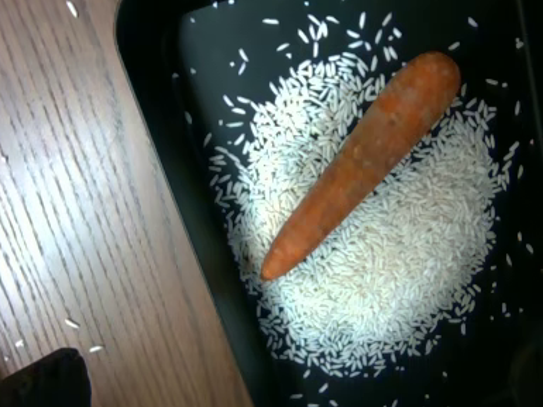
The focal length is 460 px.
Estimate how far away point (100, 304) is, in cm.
23.2
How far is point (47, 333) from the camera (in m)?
0.233
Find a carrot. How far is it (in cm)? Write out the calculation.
Position in the image: (409, 107)
Edge pixels: (264, 279), (449, 57)
Apparent size = √((449 - 264)² + (279 - 57)²) = 289 px
Physical size ≈ 13.0 cm
Depth = focal length × physical size / apparent size = 460 × 13.0 / 289 = 20.7 cm
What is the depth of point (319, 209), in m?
0.208
